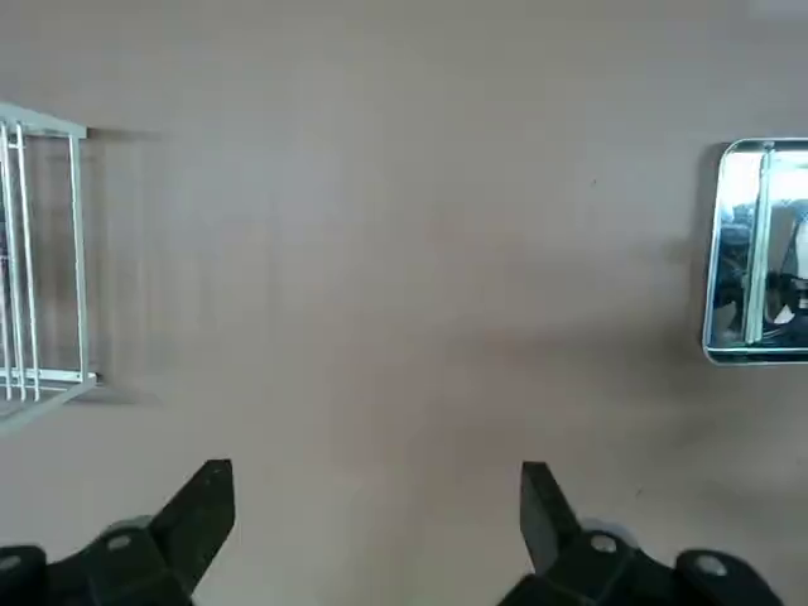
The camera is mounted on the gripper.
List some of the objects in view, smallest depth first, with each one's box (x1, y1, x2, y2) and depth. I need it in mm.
1. shiny metal tray: [702, 139, 808, 365], 584 mm
2. white metal rack: [0, 102, 97, 434], 611 mm

